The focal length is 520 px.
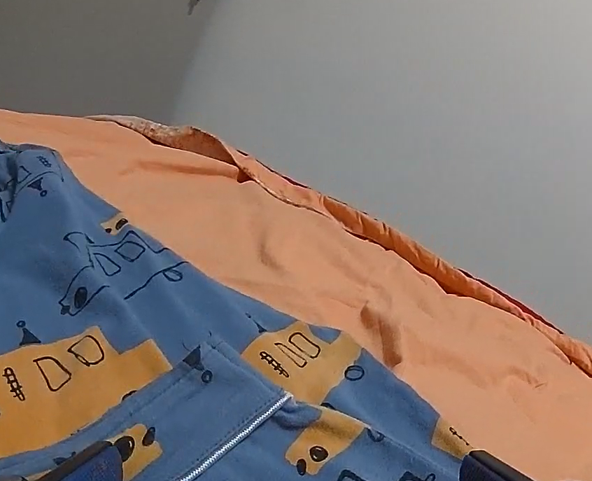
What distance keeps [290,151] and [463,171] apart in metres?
0.528

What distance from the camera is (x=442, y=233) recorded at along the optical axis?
1496 mm

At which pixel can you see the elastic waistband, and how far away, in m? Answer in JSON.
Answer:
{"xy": [4, 157], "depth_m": 0.286}

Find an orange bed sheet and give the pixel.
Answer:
(425, 265)

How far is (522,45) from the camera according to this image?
1370 millimetres

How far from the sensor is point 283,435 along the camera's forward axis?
18.1cm

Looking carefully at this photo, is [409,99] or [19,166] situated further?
[409,99]

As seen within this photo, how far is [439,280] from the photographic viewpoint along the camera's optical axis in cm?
56.3

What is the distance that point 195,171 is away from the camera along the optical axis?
54.4 centimetres

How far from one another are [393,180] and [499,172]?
0.313 meters

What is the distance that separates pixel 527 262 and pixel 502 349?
111.2 centimetres

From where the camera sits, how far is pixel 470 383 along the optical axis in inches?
12.61

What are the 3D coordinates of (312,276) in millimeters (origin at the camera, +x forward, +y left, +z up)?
(379, -12, -26)

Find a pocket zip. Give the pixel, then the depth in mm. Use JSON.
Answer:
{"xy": [203, 465], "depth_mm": 154}

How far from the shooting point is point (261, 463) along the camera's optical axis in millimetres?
164

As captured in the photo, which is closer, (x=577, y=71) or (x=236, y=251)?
(x=236, y=251)

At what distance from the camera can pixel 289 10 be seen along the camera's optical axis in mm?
1583

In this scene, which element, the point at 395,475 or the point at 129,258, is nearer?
the point at 395,475

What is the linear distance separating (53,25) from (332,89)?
0.952 meters

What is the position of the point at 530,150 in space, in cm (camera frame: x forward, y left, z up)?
(139.1, -66.5, 27.5)
